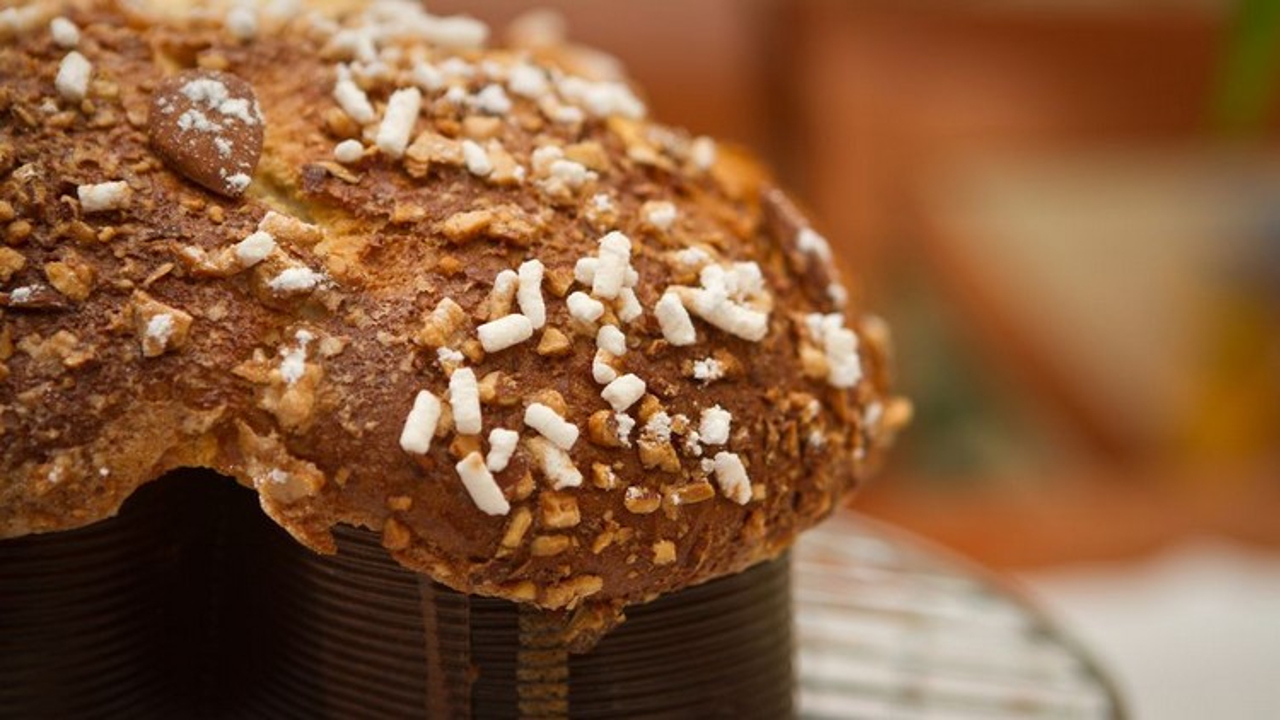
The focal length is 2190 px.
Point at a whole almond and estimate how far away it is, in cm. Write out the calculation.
Location: (209, 128)
Edge pixels: (173, 75), (246, 186)
Span in pixels = sqrt((246 - 173)**2 + (186 - 75)**2) = 133 px
True span ~ 2.0 cm
Distance from the camera = focal length * true span / span in pixels = 2190 * 2.0 / 133 = 32.9 cm
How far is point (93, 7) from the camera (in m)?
0.352
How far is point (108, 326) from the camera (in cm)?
31.2
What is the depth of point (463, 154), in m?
0.339
